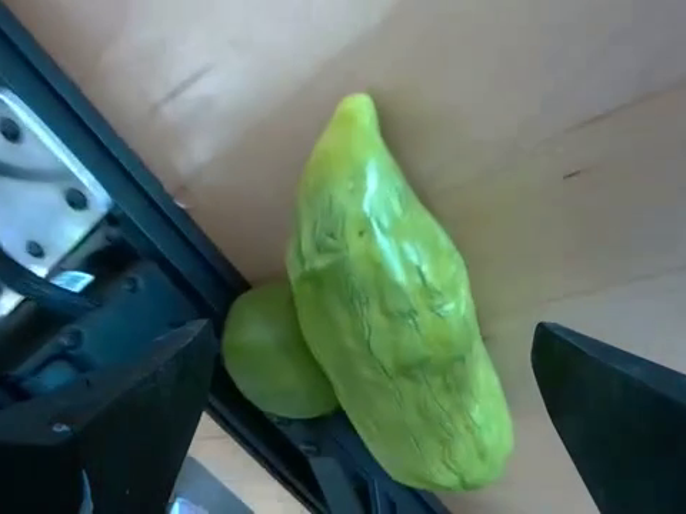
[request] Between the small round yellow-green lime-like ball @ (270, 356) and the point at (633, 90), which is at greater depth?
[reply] small round yellow-green lime-like ball @ (270, 356)
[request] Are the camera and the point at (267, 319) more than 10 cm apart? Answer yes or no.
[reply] yes
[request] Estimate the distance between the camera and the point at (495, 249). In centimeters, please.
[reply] 14.2
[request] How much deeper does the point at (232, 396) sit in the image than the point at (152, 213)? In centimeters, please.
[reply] 4.9
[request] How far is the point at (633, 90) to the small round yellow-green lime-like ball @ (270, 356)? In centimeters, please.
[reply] 12.1
